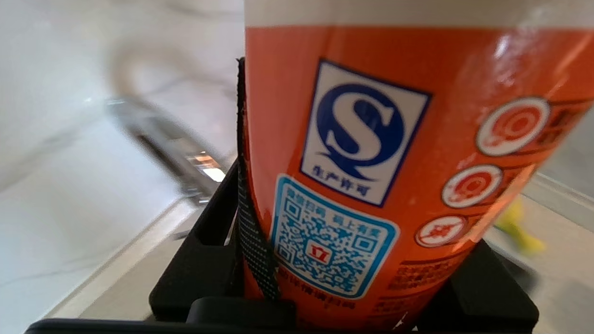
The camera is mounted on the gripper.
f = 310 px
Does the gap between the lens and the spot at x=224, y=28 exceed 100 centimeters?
no
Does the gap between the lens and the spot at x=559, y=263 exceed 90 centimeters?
no
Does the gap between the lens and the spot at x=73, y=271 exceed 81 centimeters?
no
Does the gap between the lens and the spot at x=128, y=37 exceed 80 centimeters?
no
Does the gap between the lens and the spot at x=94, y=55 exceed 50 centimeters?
no
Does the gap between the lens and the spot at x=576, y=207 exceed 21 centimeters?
yes
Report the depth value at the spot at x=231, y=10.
approx. 46.6 centimeters
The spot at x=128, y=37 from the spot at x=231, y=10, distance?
approx. 15.7 centimeters
